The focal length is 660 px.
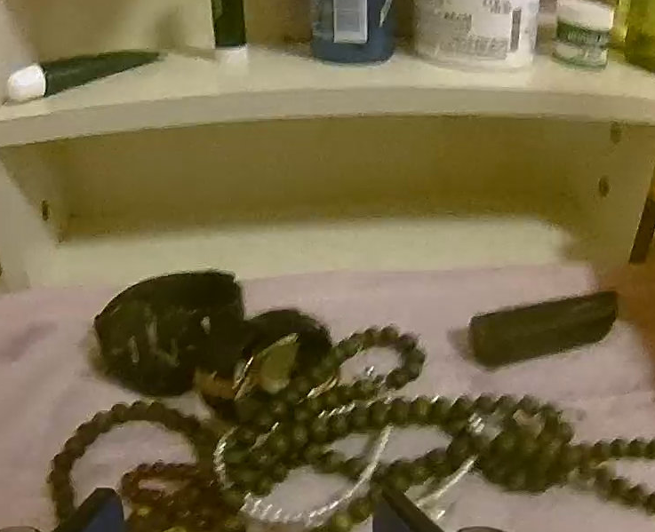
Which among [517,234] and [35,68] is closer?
[35,68]

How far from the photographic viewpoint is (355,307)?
30.1 cm

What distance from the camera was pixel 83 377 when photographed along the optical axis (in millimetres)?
257

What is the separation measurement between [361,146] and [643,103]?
167 mm

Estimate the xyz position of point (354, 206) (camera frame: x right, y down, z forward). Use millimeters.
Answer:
(16, -36, 395)

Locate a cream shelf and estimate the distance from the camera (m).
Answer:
(357, 81), 0.283 m

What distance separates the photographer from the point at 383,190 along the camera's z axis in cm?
40.4

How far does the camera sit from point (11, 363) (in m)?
0.26

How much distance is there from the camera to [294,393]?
240 mm

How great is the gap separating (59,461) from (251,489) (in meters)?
0.07

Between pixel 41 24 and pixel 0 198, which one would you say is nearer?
pixel 0 198

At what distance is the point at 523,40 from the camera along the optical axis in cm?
29.4

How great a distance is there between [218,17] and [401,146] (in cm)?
14.2

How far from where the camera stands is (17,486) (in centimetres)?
20.9

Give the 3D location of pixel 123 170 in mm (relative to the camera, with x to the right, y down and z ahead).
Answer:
(-121, -59, 382)

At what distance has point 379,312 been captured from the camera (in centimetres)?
29.8

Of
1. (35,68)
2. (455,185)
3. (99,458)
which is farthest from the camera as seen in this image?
(455,185)

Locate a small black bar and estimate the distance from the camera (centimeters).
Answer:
(542, 328), 27.2 centimeters

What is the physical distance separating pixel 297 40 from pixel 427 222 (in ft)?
0.42
